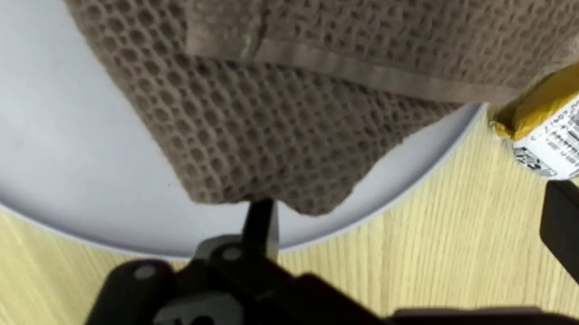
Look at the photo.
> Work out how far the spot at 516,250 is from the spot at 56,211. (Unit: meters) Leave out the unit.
0.241
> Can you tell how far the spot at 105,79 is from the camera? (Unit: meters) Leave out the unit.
0.213
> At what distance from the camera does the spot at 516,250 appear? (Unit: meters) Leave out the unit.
0.271
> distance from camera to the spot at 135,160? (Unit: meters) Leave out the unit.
0.236
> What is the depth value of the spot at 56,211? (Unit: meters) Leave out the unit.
0.243
